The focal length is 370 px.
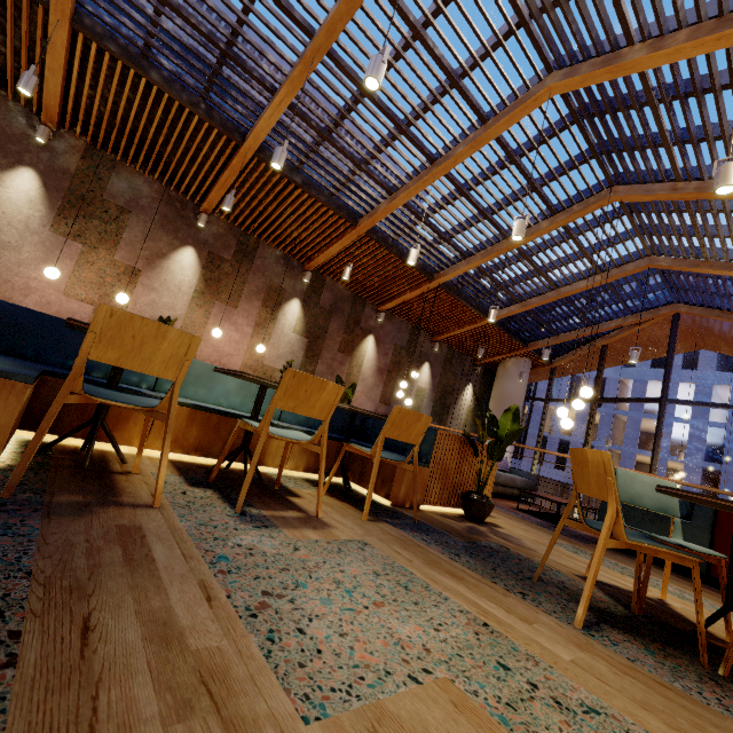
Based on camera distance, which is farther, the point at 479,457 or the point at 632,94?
the point at 632,94

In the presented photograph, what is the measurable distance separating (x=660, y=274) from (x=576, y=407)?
5430 millimetres

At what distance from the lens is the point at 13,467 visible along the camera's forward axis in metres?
1.76

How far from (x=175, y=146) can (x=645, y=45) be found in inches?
288

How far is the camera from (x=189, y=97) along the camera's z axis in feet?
19.4

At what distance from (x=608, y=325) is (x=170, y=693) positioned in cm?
1322

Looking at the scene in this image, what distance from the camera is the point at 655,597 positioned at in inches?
107

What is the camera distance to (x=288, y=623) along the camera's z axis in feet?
3.72

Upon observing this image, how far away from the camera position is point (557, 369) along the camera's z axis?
1523cm

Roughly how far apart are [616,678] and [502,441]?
104 inches

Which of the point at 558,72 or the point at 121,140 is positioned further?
the point at 121,140

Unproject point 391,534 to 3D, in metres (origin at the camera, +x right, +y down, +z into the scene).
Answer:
(0.16, 1.11, 2.43)

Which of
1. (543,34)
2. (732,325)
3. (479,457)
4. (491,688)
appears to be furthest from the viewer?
(732,325)

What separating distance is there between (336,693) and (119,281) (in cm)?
820

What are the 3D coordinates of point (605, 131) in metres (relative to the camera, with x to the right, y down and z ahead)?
(3.75, -3.69, 5.75)

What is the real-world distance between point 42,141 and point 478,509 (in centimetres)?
877

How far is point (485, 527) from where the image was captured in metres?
3.58

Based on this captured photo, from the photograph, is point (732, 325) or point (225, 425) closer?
point (225, 425)

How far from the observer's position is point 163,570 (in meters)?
1.23

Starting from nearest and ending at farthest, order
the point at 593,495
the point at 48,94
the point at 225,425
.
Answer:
the point at 593,495 → the point at 225,425 → the point at 48,94

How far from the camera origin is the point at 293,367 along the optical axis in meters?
9.57

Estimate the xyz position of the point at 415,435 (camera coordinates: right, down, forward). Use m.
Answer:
(0.40, 0.56, 2.98)

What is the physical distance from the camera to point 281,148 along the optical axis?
4766mm
